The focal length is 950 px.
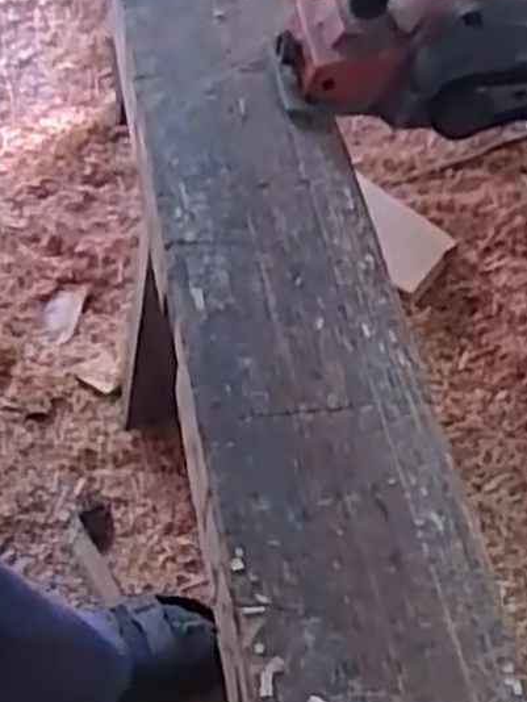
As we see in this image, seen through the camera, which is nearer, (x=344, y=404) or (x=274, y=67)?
(x=344, y=404)

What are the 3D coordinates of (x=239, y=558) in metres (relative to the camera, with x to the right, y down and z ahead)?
(-0.011, 0.098, 0.441)

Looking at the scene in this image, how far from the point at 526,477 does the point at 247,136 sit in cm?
48.0

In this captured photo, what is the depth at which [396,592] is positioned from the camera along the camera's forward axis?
0.45 metres

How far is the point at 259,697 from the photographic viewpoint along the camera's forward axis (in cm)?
40.0

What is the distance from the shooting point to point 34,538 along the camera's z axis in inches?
39.57

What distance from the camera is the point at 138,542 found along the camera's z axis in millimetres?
1000

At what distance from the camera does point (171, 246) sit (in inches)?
22.04

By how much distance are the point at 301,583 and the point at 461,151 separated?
36.07 inches

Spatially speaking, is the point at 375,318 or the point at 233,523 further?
the point at 375,318

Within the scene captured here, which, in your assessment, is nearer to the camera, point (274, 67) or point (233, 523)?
point (233, 523)

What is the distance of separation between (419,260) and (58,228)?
483 mm

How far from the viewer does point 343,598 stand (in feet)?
1.44

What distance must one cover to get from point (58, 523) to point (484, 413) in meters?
0.46

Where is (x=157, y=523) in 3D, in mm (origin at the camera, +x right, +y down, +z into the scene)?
(-115, 188, 1006)

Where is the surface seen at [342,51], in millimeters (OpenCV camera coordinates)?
(46, -181, 623)

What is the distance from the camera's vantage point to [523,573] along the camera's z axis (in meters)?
0.89

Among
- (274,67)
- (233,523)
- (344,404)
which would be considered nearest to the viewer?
(233,523)

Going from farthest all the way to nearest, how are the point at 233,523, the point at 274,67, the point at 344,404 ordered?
the point at 274,67 > the point at 344,404 > the point at 233,523

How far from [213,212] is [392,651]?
0.28m

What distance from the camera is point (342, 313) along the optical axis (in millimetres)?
548

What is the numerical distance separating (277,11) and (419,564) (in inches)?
17.50

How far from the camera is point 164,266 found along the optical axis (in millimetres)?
559
